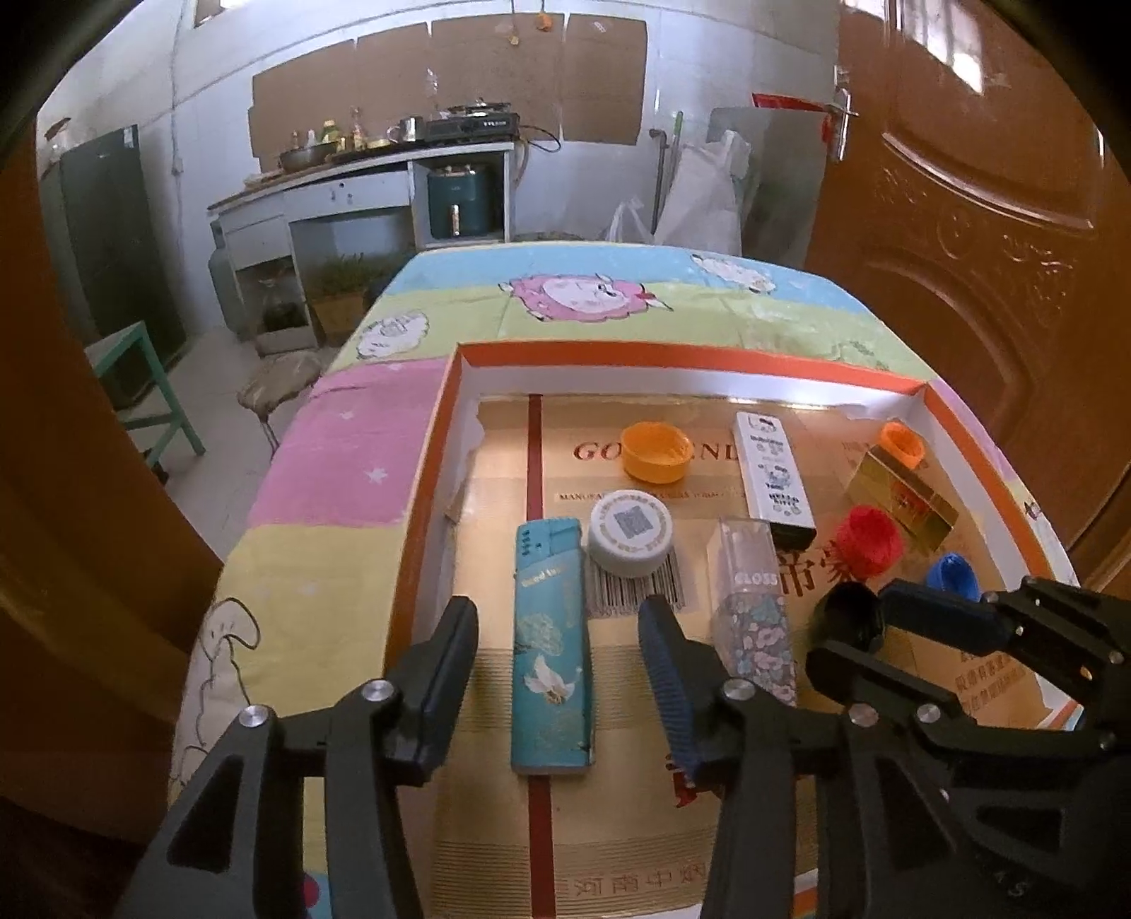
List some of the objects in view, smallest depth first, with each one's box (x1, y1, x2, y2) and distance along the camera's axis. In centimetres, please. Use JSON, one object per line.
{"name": "floral lip gloss box", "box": [511, 517, 593, 775], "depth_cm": 10.8}
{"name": "floral lip gloss box", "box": [708, 518, 797, 705], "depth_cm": 11.5}
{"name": "white round cap", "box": [587, 490, 674, 578], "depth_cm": 14.4}
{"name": "red bottle cap", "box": [835, 505, 903, 581], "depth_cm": 14.6}
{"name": "white rectangular box", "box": [734, 412, 816, 551], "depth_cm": 15.7}
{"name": "gold small box", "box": [848, 445, 958, 553], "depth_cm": 17.1}
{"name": "orange bottle cap", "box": [621, 421, 694, 484], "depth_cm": 17.9}
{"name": "orange bottle cap", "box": [879, 421, 925, 469], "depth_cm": 19.9}

